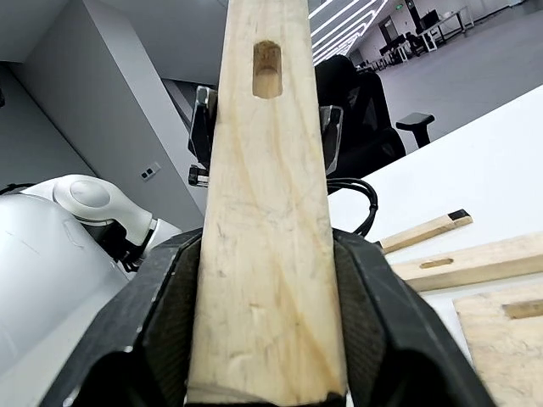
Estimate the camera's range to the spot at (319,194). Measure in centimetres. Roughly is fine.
8 cm
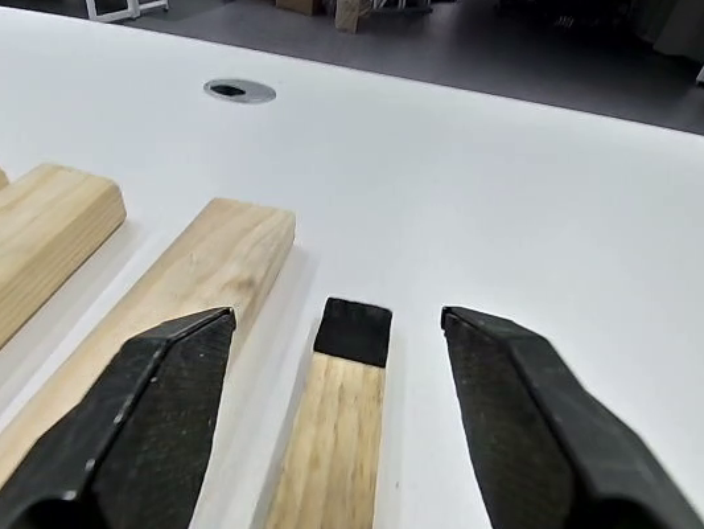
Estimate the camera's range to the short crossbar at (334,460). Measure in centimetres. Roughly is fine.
10 cm
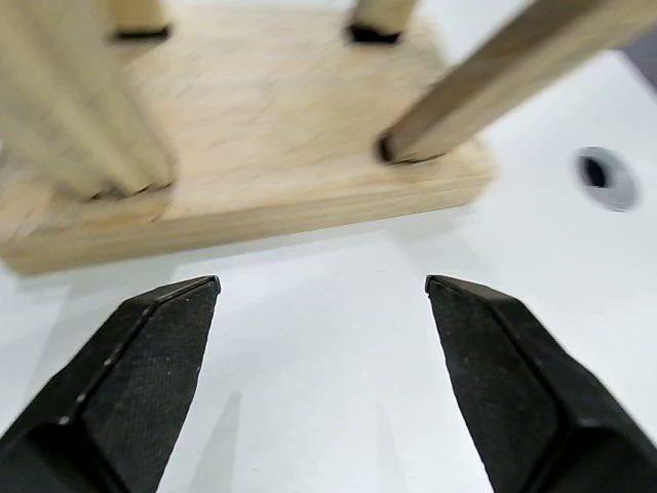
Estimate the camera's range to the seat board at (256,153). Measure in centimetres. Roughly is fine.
15 cm
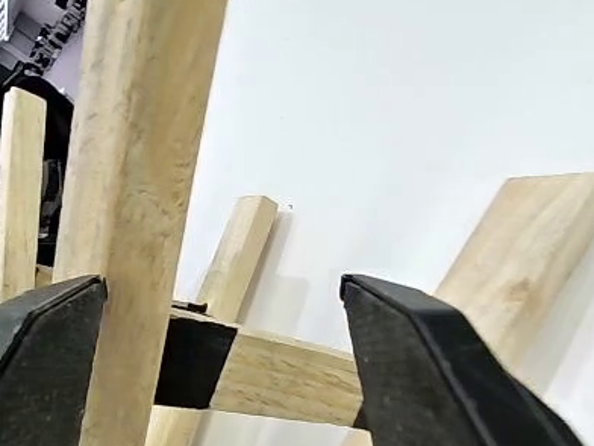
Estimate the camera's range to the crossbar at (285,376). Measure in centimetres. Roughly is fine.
16 cm
